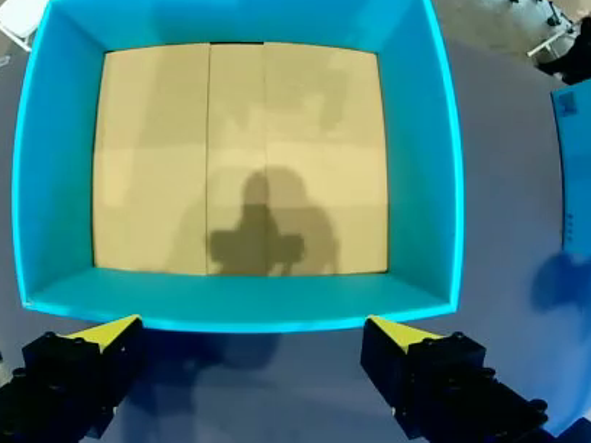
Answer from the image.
what is distance of the surface at (199, 323) to the camera
19.9 centimeters
the surface at (173, 23) vs the surface at (468, 133), which is further away
the surface at (468, 133)
How far does the camera sit from the surface at (42, 216)?
21.0 centimeters
